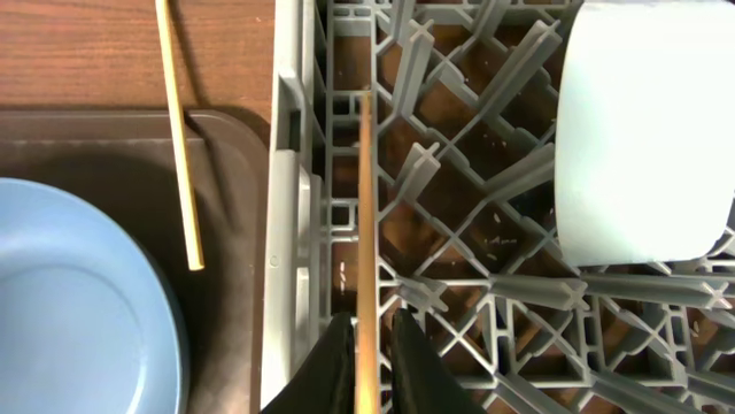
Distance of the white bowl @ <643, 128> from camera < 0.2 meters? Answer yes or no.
yes
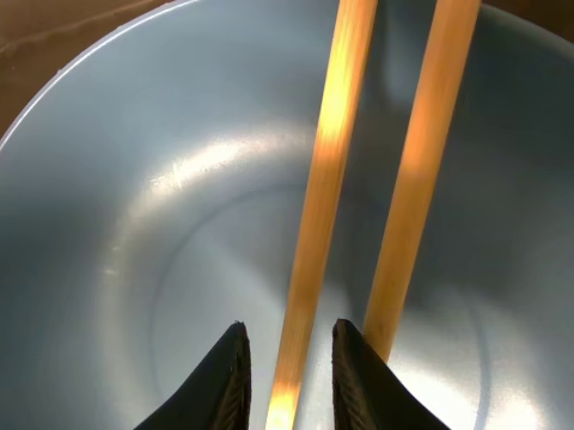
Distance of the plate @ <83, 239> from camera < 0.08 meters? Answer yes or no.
no
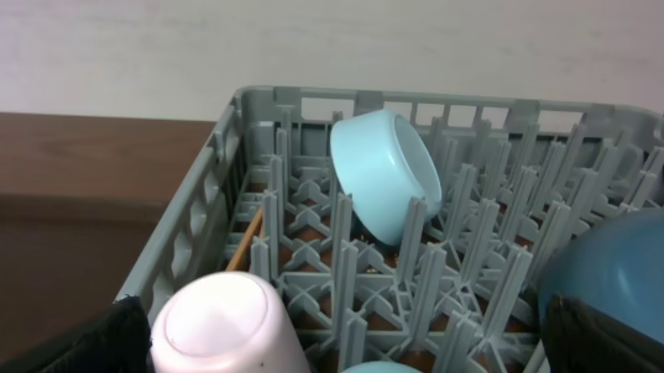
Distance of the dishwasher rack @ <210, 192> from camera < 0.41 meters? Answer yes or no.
yes
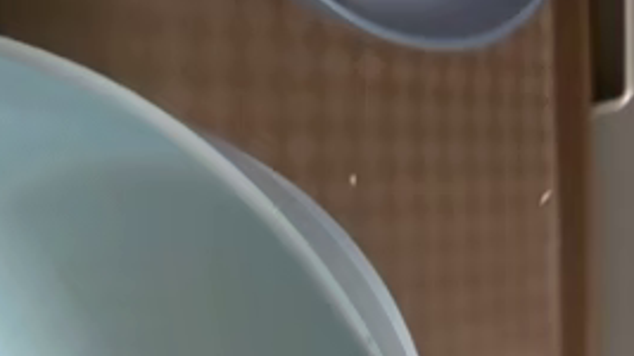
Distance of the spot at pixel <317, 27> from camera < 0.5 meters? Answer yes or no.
yes
